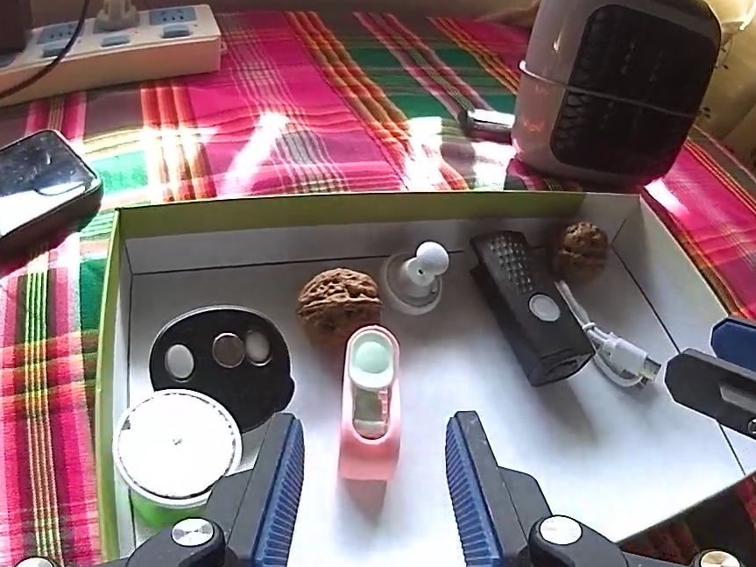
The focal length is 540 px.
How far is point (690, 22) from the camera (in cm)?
23.1
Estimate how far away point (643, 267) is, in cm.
24.8
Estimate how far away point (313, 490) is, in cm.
16.0
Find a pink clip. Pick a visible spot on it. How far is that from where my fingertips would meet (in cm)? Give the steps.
Where the fingertips would meet: at (371, 431), depth ≈ 13.1 cm
Pink clip: at (370, 436), depth ≈ 15.5 cm
Ahead = object depth − fingertip depth = 15.5 − 13.1 = 2.4 cm
Right of the fingertips ≈ 0.0 cm
Down from the fingertips ≈ 0.8 cm
Total distance = √(ahead² + right² + down²) = √(2.4² + 0.0² + 0.8²) = 2.5 cm
